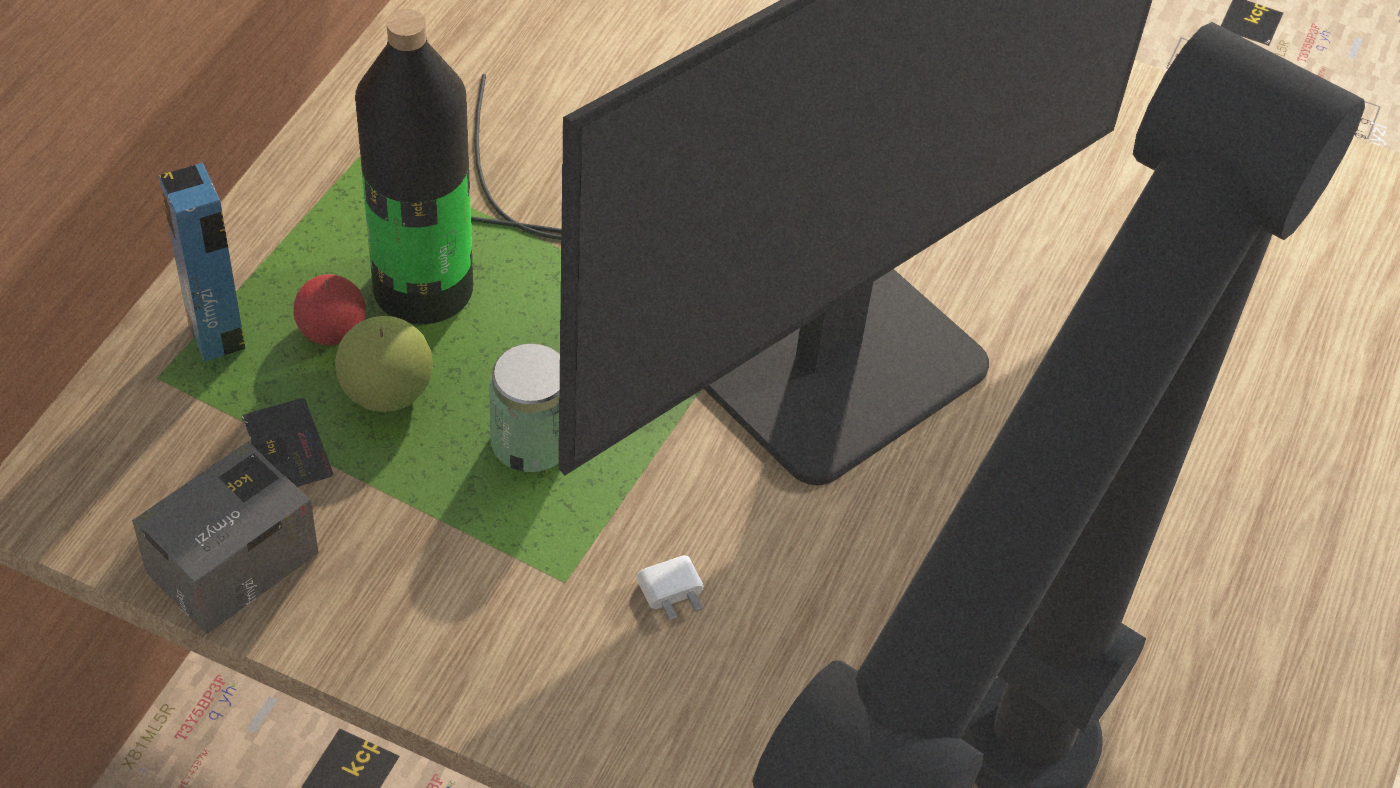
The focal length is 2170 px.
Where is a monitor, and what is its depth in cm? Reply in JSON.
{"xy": [809, 211], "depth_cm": 163.9}
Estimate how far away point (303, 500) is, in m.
1.670
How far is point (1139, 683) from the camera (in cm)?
170.1
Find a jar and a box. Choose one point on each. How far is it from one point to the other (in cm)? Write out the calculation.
Jar: pixel (525, 407), depth ≈ 171.8 cm
Box: pixel (226, 536), depth ≈ 164.5 cm
Gap across the image ≈ 24.2 cm
Depth gap = 171.8 − 164.5 = 7.3 cm
Straight-line distance = √(gap across the image² + depth gap²) = √(24.2² + 7.3²) = 25.3 cm
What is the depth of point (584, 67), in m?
2.085
